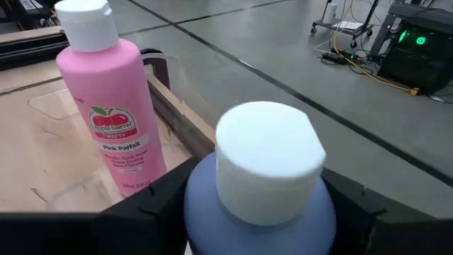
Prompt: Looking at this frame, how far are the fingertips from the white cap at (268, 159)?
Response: 0.059 meters

